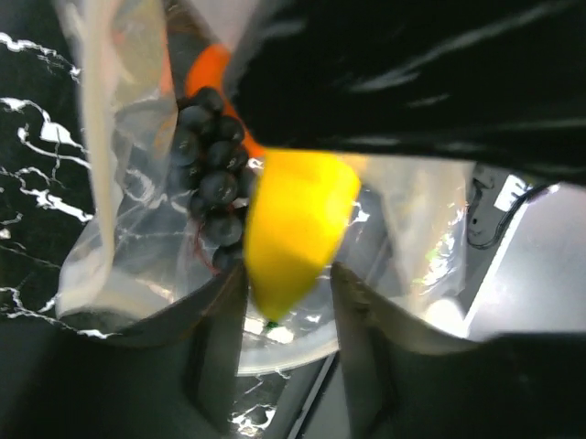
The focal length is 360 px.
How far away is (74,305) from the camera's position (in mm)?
268

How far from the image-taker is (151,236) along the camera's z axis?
10.12 inches

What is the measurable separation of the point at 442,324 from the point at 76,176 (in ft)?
1.198

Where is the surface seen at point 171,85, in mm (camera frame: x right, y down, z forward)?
(-84, -94, 243)

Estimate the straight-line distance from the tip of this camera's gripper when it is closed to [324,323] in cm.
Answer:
20.7

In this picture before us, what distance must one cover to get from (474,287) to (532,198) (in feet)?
0.390

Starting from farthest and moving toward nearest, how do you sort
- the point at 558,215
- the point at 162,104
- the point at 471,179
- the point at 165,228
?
the point at 558,215 > the point at 471,179 > the point at 165,228 > the point at 162,104

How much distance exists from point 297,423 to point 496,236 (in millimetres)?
284

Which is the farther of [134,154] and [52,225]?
[52,225]

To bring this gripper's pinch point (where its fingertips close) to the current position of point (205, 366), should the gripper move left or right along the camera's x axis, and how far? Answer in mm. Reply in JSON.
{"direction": "left", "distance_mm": 17}

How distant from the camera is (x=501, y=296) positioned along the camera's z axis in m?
0.400

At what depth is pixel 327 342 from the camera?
0.344m

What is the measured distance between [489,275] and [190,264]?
0.315 m

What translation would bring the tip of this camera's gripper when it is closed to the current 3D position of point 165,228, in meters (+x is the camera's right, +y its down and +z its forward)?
(-0.091, -0.015, 0.107)

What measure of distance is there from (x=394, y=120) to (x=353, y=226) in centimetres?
29.7

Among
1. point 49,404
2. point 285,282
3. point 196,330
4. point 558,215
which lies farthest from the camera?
point 558,215

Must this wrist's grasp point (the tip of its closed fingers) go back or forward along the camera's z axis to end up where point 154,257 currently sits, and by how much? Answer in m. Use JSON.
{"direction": "forward", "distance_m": 0.110}

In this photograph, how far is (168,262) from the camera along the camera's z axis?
0.854 ft

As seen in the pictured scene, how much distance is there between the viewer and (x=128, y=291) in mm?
259

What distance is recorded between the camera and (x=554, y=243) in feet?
1.353

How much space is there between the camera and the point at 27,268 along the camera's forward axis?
10.12 inches

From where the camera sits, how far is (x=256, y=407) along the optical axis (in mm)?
331

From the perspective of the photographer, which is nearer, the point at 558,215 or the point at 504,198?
the point at 504,198

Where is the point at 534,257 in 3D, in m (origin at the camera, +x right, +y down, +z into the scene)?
(0.276, 0.040, 0.406)

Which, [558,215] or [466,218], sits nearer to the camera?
[466,218]

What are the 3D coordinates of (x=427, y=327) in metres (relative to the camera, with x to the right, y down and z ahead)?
(0.030, 0.024, 0.080)

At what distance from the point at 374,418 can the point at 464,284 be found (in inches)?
13.74
